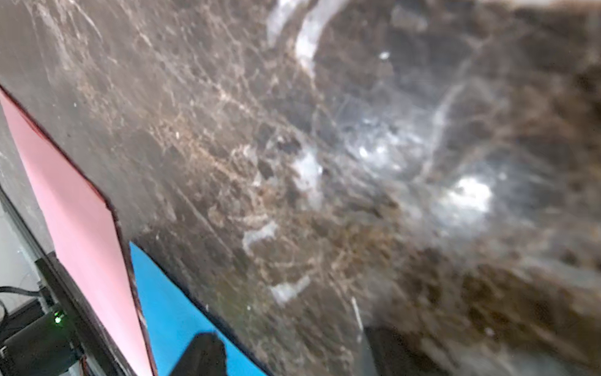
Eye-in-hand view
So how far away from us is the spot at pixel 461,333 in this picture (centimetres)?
About 8.4 centimetres from the camera.
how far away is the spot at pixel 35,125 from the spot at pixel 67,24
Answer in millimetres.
approx 137 millimetres
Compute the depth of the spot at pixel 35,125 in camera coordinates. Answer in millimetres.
Depth: 267 millimetres.
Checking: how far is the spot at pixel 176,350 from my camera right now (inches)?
9.2 inches, roughly.
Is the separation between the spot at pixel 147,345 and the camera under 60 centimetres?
Yes.
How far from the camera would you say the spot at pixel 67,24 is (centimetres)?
That's 15.9 centimetres.
